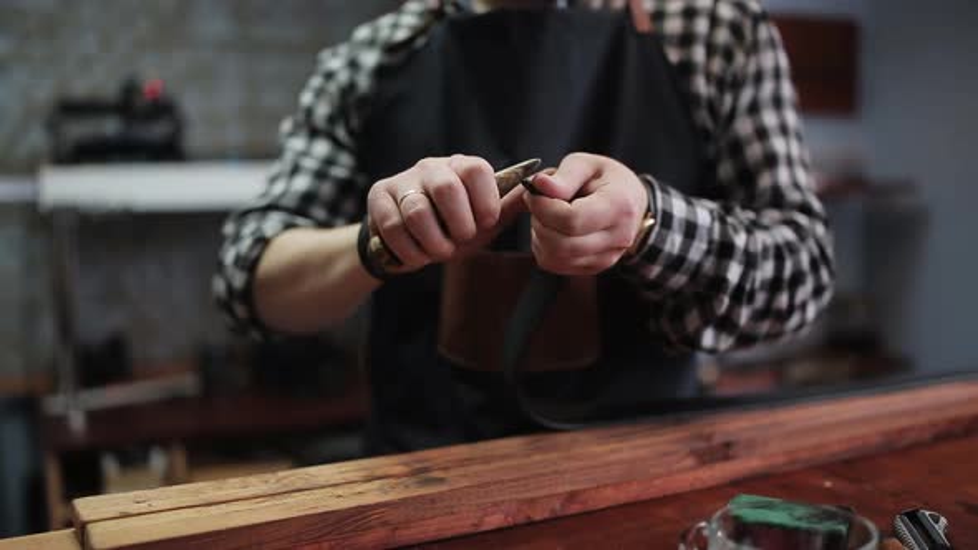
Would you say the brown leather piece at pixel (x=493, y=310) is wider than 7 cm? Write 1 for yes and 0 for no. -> 1
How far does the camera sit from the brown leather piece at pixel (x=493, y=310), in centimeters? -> approximately 117.5 cm
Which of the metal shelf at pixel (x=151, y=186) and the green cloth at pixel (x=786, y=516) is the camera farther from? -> the metal shelf
